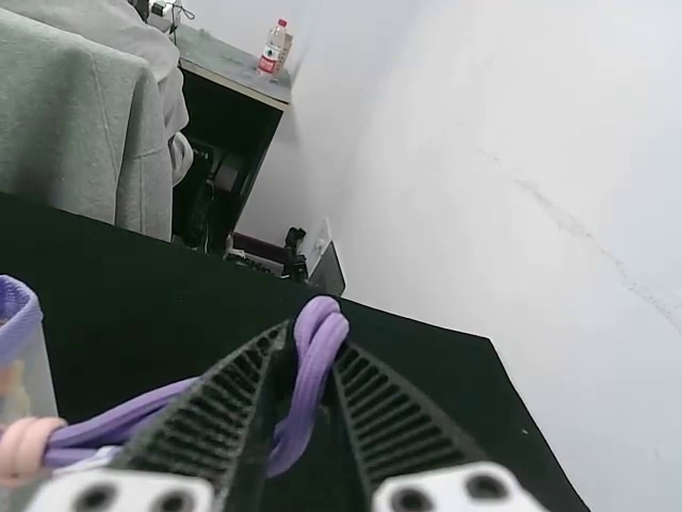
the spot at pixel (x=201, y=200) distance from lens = 207 cm.
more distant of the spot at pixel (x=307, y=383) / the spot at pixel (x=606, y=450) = The spot at pixel (x=606, y=450).
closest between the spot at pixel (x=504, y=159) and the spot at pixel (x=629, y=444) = The spot at pixel (x=629, y=444).
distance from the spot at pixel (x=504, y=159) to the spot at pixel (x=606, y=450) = 57 cm.
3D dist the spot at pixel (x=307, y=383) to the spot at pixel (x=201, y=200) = 205 cm.
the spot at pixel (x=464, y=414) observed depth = 57 cm.
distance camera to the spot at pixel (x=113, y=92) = 62 cm.
